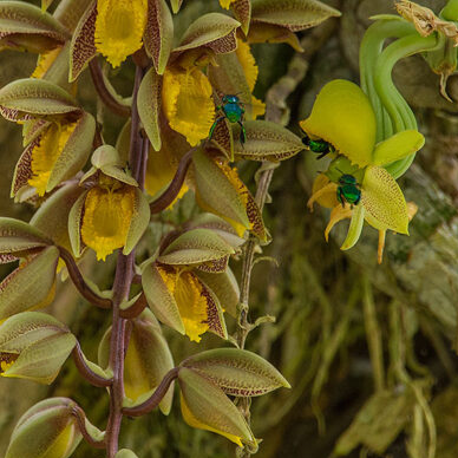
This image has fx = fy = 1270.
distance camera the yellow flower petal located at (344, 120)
42.3 cm
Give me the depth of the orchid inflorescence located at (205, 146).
45.5 cm
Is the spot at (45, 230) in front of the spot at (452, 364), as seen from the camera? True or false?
true
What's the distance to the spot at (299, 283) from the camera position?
62.9 cm
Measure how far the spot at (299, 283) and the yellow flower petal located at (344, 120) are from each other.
22.0 cm
